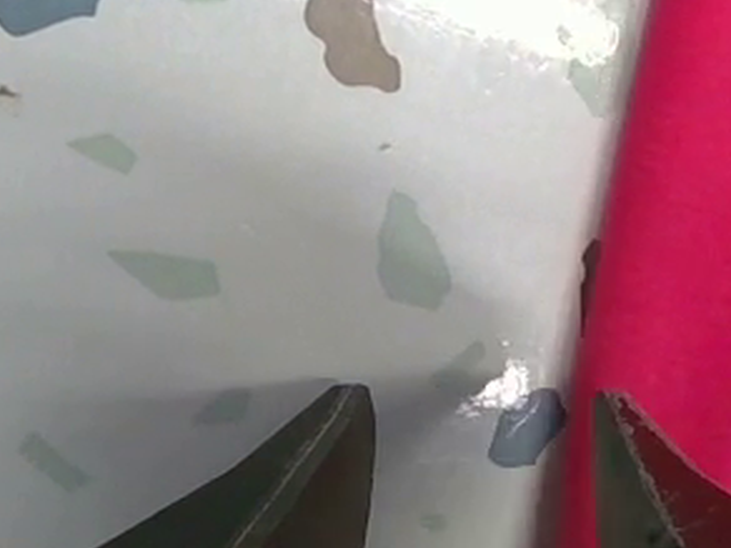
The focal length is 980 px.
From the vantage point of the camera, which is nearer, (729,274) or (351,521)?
(351,521)

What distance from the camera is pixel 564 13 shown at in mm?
152

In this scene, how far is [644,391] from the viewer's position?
0.544 feet

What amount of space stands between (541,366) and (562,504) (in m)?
0.025

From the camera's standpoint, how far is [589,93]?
0.514 feet

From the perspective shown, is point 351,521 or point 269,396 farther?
point 269,396

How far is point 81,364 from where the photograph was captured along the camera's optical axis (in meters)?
0.141

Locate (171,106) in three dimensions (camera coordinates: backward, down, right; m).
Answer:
(-0.138, -0.023, -0.026)

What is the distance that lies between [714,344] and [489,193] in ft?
0.168

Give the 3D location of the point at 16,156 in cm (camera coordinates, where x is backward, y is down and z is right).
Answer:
(-13.3, -1.5, -4.4)

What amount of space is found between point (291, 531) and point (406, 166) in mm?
68

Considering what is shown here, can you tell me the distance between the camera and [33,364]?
0.140m

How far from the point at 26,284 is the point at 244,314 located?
0.029 meters

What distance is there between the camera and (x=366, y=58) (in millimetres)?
145

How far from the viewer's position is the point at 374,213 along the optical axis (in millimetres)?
150

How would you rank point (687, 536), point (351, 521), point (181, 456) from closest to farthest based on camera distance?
point (687, 536) < point (351, 521) < point (181, 456)

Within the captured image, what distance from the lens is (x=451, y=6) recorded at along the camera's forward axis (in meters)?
0.147

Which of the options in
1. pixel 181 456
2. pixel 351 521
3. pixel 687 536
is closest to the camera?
pixel 687 536

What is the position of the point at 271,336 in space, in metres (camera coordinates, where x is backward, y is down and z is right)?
(-0.149, 0.009, -0.013)

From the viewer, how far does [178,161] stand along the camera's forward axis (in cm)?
14.0

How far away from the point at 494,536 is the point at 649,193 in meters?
0.065

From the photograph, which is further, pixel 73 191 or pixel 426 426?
pixel 426 426
